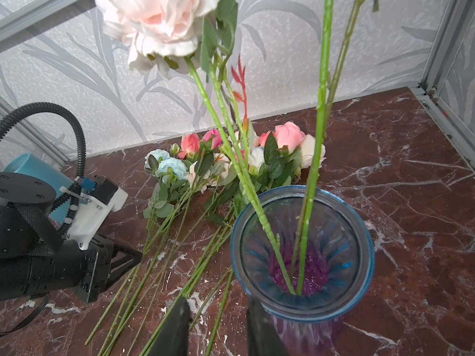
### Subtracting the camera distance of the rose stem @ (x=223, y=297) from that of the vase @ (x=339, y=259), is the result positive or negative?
Negative

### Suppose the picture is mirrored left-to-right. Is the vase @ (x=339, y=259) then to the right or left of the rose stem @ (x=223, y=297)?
Left

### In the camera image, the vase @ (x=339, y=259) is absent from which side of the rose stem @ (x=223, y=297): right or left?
Left

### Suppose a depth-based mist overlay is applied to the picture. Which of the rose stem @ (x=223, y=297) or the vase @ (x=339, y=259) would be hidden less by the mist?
The vase

